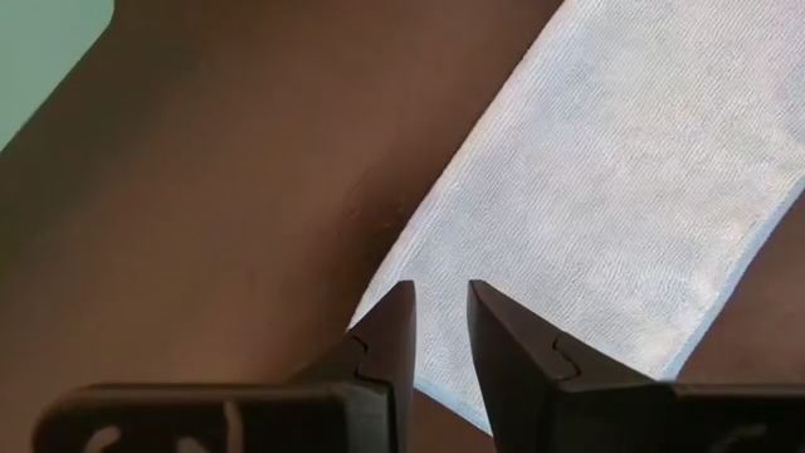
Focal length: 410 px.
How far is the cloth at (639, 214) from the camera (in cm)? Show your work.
Real size ≈ 15.3 cm
Edges: (487, 110), (736, 281)
Size in the image = √((736 - 487)² + (281 - 110)²) = 302 px
Depth = focal length × real size / size in the image = 410 × 15.3 / 302 = 20.8 cm
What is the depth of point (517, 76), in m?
0.190
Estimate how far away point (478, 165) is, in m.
0.190
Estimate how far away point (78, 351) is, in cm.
18.7
